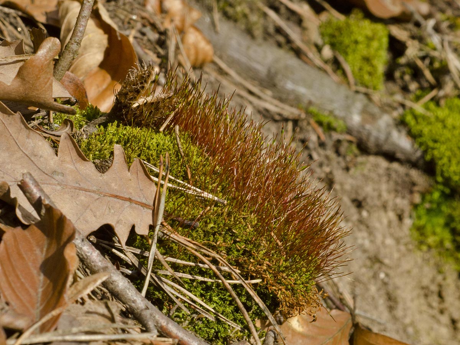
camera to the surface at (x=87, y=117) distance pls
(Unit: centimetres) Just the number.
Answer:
19.5
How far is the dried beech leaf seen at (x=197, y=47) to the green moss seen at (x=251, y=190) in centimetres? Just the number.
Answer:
13.4
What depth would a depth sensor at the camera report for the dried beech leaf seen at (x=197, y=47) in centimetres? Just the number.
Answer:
29.5
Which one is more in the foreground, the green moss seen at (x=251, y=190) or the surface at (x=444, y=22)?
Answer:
green moss seen at (x=251, y=190)
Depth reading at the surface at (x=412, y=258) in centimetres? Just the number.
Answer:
34.0
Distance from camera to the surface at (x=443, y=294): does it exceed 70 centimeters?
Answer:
no
